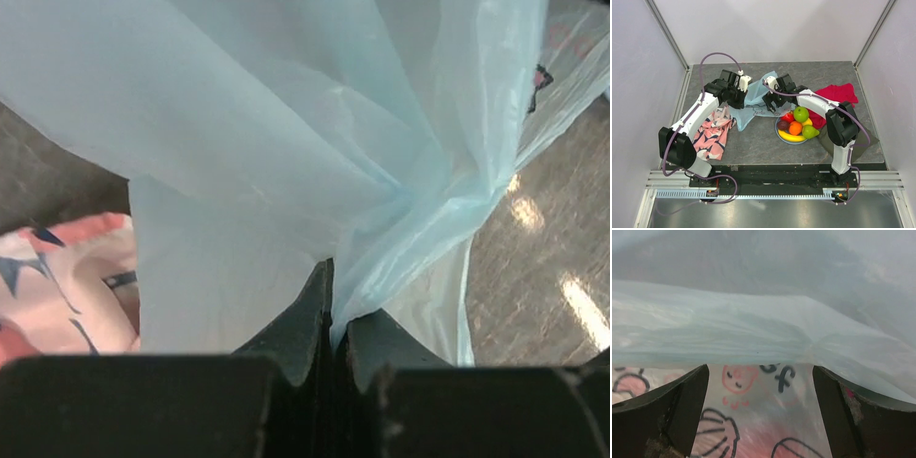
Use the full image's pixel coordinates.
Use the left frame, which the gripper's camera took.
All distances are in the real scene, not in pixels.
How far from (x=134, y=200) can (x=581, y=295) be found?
0.304 m

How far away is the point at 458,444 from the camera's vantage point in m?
0.030

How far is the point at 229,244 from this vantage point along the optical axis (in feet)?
0.896

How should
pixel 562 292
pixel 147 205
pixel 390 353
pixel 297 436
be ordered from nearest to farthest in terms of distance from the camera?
pixel 297 436 → pixel 390 353 → pixel 147 205 → pixel 562 292

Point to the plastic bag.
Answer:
(310, 74)

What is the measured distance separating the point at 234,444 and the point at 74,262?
236 millimetres

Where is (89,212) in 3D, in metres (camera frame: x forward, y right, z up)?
(0.295, -0.128, 0.010)

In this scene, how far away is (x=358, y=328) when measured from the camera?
0.094 metres

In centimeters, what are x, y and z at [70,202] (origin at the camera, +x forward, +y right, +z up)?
(29.3, -13.8, 1.6)

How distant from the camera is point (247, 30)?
0.260m

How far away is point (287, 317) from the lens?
0.333 feet

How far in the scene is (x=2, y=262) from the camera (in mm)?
283

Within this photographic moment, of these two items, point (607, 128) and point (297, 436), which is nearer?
point (297, 436)

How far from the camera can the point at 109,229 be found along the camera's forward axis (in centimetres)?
24.9

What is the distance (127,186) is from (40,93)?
66 mm

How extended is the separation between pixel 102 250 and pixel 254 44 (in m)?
0.135

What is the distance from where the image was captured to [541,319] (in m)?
0.334

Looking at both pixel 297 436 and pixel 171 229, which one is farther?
pixel 171 229
